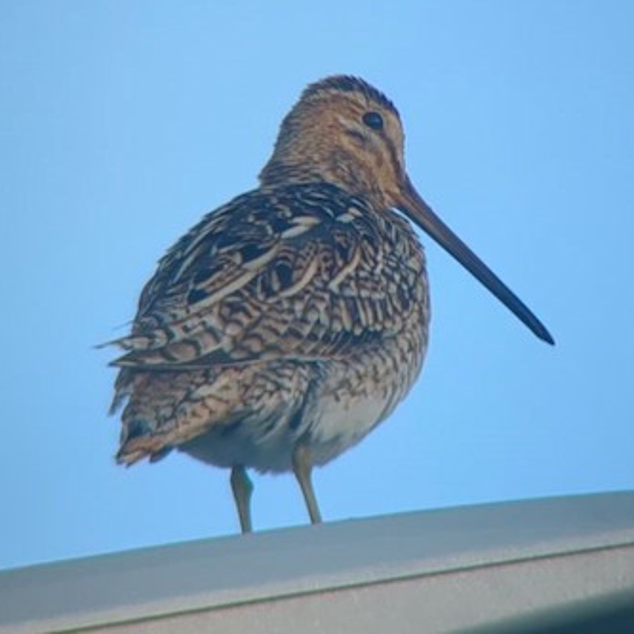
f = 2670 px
[request] Depth of the snipe at <290, 305> from the viewer, in cm? Digits only.
[reply] 77.5
[request] Give me the range from the camera to the surface at <410, 313>. (in cm) Digits only.
[reply] 83.0
[request] Depth to the surface at <143, 431>, please. (in cm) Digits only.
[reply] 72.1
[request] Which one is less deep in the scene, the surface at <345, 309> or the surface at <387, 178>?
[reply] surface at <345, 309>
[request] The surface at <410, 313> and the snipe at <290, 305>: distance, in cm? Digits only.
[reply] 6.5
